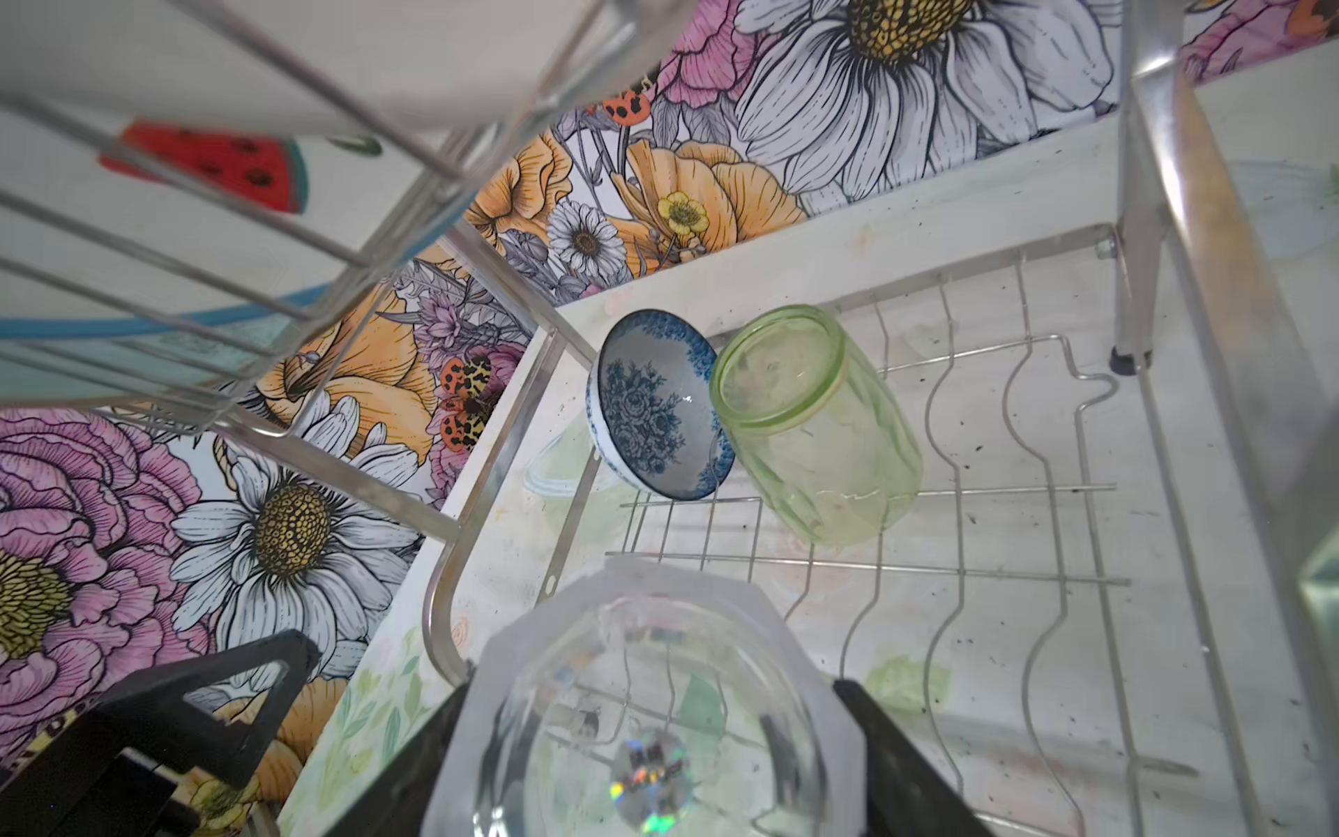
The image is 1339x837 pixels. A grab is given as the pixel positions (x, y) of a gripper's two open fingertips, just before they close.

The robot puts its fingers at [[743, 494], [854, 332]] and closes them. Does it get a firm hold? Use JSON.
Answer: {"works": true}

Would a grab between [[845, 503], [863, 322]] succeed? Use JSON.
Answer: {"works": true}

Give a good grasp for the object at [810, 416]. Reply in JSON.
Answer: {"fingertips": [[720, 465], [891, 351]]}

